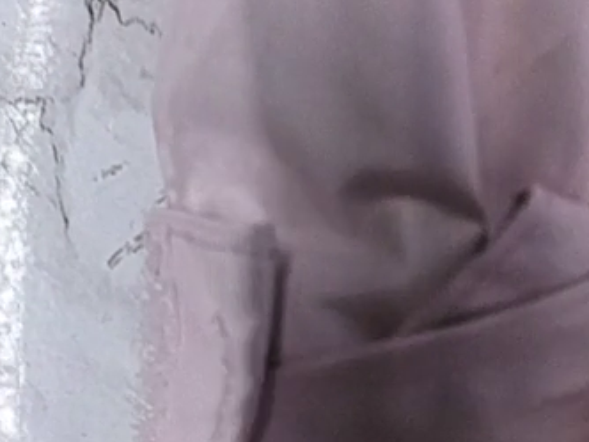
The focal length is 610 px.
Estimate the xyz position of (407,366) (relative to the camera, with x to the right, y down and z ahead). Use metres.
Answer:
(0.013, 0.017, 0.070)

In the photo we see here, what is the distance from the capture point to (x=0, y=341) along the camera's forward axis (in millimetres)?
107

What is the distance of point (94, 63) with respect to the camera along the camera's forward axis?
115mm

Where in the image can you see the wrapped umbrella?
(442, 213)

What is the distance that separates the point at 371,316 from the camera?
0.239ft

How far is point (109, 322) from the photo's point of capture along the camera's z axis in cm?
11.0

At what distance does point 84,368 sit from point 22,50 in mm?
64

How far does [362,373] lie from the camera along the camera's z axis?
2.78 inches

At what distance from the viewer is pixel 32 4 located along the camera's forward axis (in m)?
0.115

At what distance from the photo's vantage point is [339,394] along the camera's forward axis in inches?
2.79

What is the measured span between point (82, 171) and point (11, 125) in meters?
0.018

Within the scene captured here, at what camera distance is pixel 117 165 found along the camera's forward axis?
11.3 cm

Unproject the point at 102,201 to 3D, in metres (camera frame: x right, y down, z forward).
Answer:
(-0.036, -0.003, 0.112)

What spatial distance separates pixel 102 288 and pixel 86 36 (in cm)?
5.0

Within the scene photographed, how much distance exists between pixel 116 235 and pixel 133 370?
0.025 m
